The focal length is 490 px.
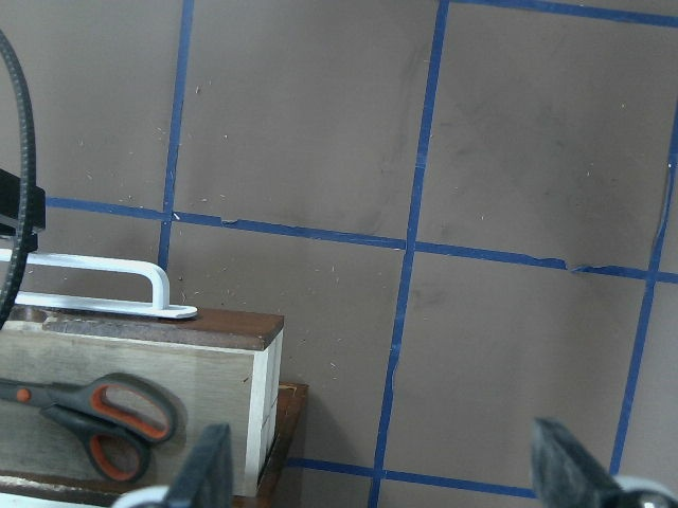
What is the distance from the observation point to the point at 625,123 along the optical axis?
1.527 feet

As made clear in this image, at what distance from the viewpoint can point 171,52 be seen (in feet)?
1.563

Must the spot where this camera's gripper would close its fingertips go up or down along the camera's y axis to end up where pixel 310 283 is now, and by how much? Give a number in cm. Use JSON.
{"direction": "up", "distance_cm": 3.0}

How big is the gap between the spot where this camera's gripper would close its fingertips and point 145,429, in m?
0.216

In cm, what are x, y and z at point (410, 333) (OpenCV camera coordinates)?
(7.0, 7.8, 49.1)

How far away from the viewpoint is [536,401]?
0.493 metres

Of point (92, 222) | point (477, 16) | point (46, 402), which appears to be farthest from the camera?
point (92, 222)

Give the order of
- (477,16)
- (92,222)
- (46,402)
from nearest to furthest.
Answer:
(46,402), (477,16), (92,222)

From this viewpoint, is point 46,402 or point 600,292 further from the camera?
point 600,292

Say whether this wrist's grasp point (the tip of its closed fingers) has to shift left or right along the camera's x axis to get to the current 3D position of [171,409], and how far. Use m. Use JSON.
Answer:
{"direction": "left", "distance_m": 0.123}

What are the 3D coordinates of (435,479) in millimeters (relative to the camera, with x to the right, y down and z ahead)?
(98, 230, 504)

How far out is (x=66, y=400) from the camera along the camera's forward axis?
315 millimetres

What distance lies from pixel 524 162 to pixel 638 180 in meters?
0.109

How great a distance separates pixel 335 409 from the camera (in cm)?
50.1

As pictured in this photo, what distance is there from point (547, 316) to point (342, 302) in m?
0.202

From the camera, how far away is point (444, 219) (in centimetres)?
48.0

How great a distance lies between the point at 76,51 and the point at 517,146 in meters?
0.438

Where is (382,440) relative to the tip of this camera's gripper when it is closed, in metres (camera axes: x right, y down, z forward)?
(0.031, 0.131, 0.342)

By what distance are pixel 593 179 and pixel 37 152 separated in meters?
0.547

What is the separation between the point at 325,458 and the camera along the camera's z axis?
0.506 meters

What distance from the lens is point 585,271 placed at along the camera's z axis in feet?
1.572

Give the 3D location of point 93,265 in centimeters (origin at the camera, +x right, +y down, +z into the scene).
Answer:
(-18.8, 0.7, 37.5)

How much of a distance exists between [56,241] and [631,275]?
22.54 inches

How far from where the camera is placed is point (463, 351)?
1.611ft

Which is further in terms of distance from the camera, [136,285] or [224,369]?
[136,285]

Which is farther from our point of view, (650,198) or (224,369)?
(650,198)

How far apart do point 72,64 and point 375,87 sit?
29.8 centimetres
